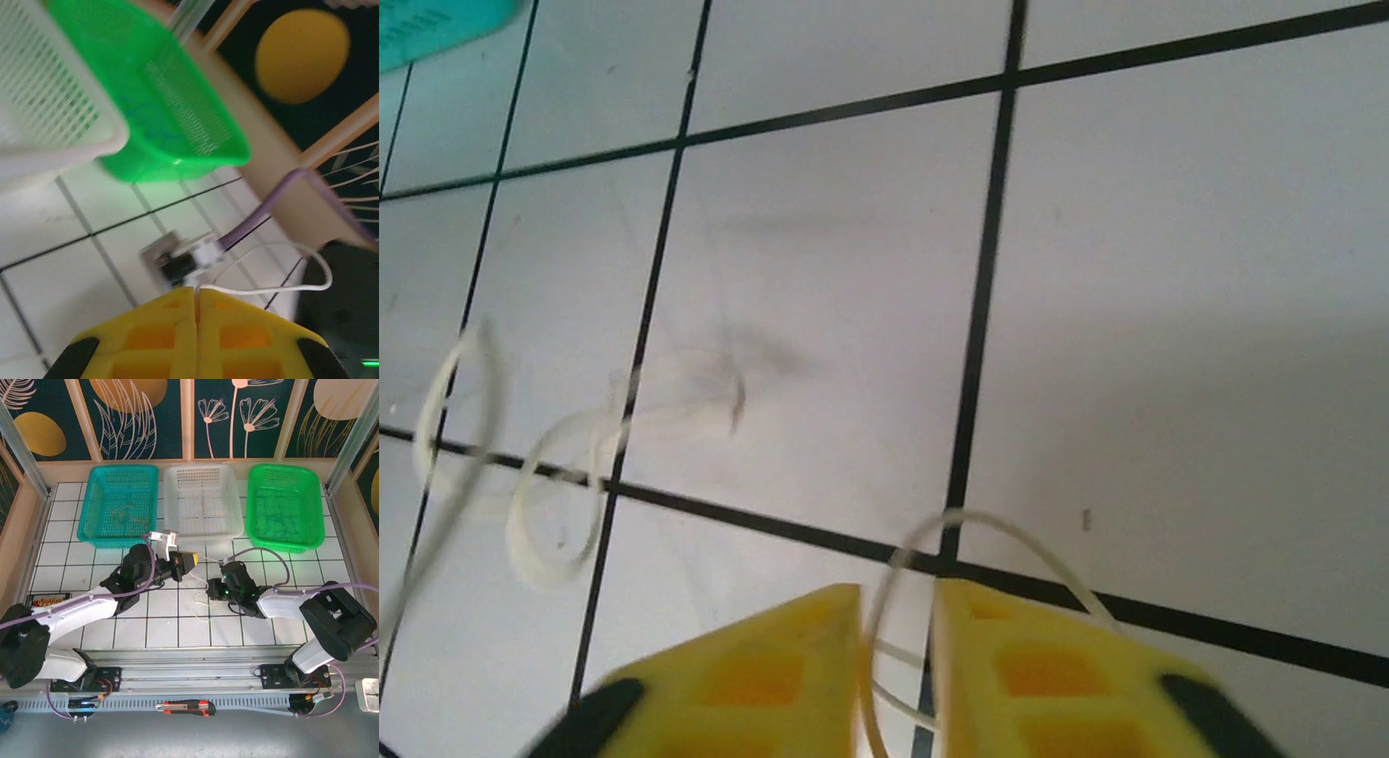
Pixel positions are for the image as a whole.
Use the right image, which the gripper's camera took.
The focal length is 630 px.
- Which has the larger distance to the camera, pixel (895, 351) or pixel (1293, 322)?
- pixel (895, 351)
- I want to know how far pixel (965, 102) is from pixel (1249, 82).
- around 5.4 cm
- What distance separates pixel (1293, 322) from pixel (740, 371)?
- around 11.5 cm
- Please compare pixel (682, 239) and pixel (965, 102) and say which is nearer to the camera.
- pixel (965, 102)
